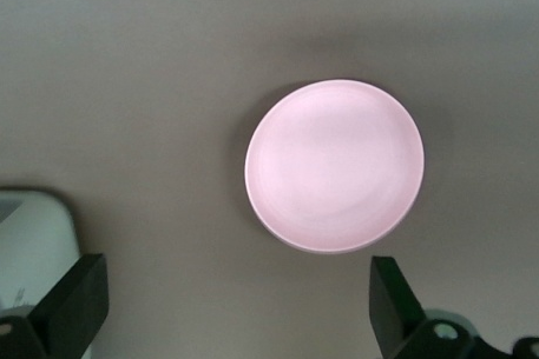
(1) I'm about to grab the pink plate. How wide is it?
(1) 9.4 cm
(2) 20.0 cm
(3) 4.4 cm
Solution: 2
